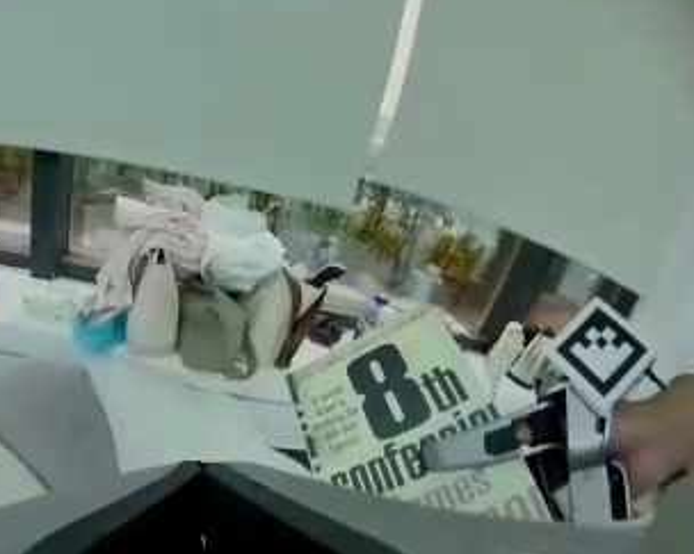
Could you estimate how far pixel (334, 76) is from the camera, in inches? Round it. Reply in plain English.
About 32 in from the camera.
Can you tell how far the book @ (407, 406) is from the camera, in inches? Round it. Reply in plain English.
Estimated at 12 in.
From the camera, how far is pixel (318, 229), in inches? Round it. Reply in plain English.
Its depth is about 54 in.
Say which is nearer to the lens: pixel (491, 217) or pixel (131, 137). Reply in plain English.
Pixel (131, 137) is closest.
What's the distance between the book @ (407, 406) and pixel (380, 333), in inches? Round it. Reply in plain English.
About 3 in apart.
Depth of pixel (101, 352) from the viewer, in inches? Round it. Reply in plain English.
About 24 in.
please estimate depth for pixel (380, 333)
Give it in inches. Round it. Reply in plain English.
I'd say 14 in.
